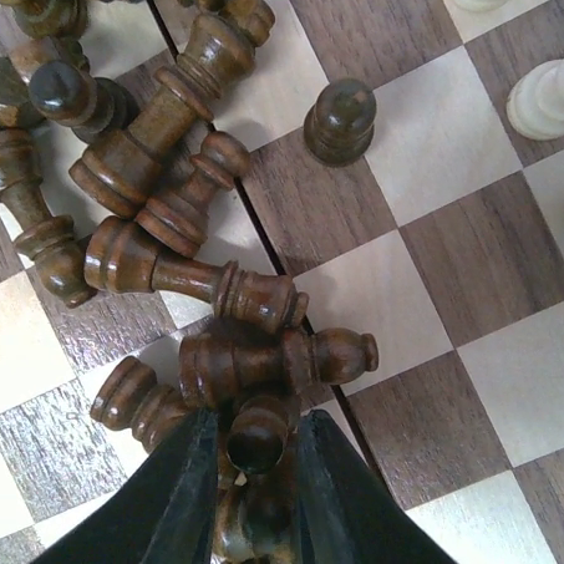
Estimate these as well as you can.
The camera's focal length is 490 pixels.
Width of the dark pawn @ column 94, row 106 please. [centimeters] 1.1 cm wide.
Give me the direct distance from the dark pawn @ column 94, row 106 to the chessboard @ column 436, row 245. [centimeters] 8.0 cm
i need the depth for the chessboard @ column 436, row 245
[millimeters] It's roughly 110 mm from the lens.
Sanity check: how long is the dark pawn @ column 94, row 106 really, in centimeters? I'd put the dark pawn @ column 94, row 106 at 2.2 cm.
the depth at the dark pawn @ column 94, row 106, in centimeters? Somewhere near 9.9 cm.
